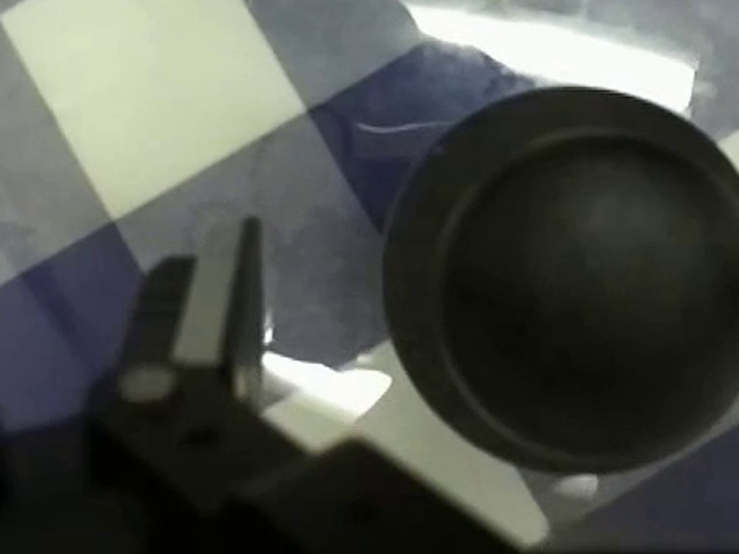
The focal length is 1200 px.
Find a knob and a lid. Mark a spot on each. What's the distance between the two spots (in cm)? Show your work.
Knob: at (580, 282), depth ≈ 16.4 cm
Lid: at (580, 192), depth ≈ 16.5 cm
Difference in the image plane ≈ 1.2 cm
Depth difference = 16.5 - 16.4 = 0.1 cm
Total distance = √(difference in the image plane² + depth difference²) = √(1.2² + 0.1²) = 1.2 cm
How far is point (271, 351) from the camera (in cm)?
21.6
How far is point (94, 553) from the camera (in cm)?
11.2
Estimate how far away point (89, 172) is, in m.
0.22
